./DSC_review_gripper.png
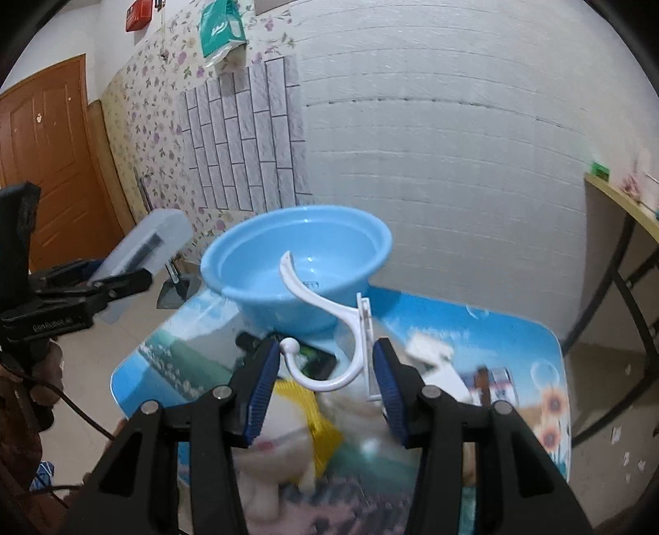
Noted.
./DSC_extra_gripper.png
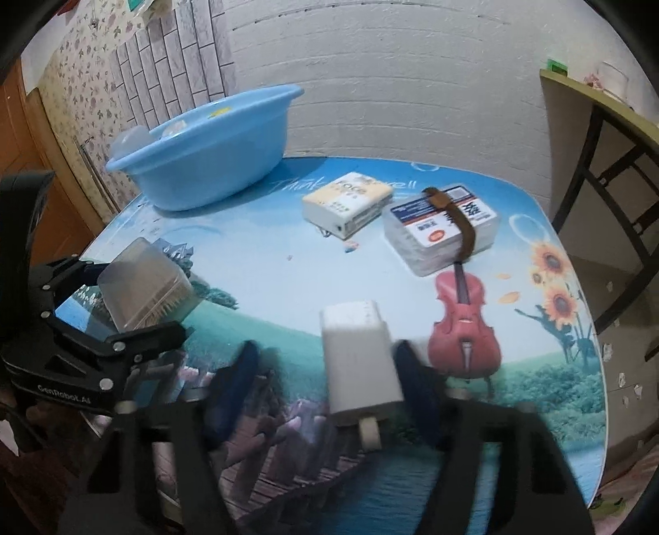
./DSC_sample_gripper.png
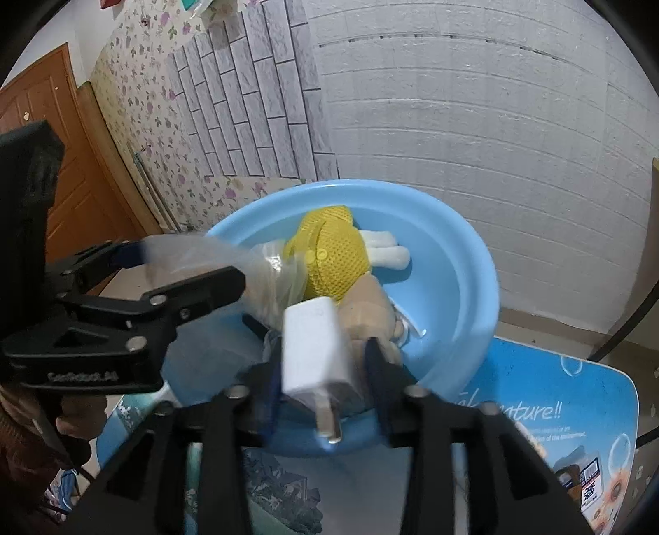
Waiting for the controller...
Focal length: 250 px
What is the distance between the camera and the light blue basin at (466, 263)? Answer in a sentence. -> The camera is separated from the light blue basin at (466, 263) by 5.9 inches.
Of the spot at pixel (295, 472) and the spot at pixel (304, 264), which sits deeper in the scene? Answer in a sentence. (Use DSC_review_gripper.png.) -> Between the spot at pixel (304, 264) and the spot at pixel (295, 472), the one that lies farther from the camera is the spot at pixel (304, 264).
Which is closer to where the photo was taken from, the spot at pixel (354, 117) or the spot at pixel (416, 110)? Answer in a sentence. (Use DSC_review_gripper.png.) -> Of the spot at pixel (354, 117) and the spot at pixel (416, 110), the camera is closer to the spot at pixel (416, 110).
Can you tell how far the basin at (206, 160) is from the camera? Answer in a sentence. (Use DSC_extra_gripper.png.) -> In camera coordinates, the basin at (206, 160) has a depth of 7.4 inches.
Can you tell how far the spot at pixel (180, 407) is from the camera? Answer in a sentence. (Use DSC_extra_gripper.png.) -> Looking through the camera, the spot at pixel (180, 407) is about 2.5 inches away.
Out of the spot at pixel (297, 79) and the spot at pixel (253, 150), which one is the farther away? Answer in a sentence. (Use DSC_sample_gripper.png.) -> For the spot at pixel (297, 79) versus the spot at pixel (253, 150), the deeper object is the spot at pixel (253, 150).
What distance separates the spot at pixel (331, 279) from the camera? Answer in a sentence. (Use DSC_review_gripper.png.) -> From the lens, the spot at pixel (331, 279) is about 15.3 inches away.
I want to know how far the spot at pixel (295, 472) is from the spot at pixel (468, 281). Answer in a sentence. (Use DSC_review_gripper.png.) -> The spot at pixel (295, 472) and the spot at pixel (468, 281) are 31.4 inches apart.
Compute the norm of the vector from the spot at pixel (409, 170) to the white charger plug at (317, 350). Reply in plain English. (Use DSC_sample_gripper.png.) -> Straight-line distance, the spot at pixel (409, 170) to the white charger plug at (317, 350): 23.0 inches.
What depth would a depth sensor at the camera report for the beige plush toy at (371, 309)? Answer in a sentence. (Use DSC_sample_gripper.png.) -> The beige plush toy at (371, 309) is at a depth of 6.2 inches.
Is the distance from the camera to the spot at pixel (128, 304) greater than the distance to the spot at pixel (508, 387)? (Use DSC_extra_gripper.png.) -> Yes
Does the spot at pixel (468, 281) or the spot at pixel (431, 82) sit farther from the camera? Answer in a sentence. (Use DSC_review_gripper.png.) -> Comparing the spot at pixel (431, 82) and the spot at pixel (468, 281), the more distant object is the spot at pixel (468, 281).
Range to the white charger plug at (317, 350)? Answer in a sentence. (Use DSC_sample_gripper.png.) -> From the lens, the white charger plug at (317, 350) is about 3.6 inches away.
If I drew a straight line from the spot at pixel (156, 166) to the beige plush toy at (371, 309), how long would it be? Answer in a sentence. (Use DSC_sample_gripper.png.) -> Between the spot at pixel (156, 166) and the beige plush toy at (371, 309), the distance is 58.1 inches.
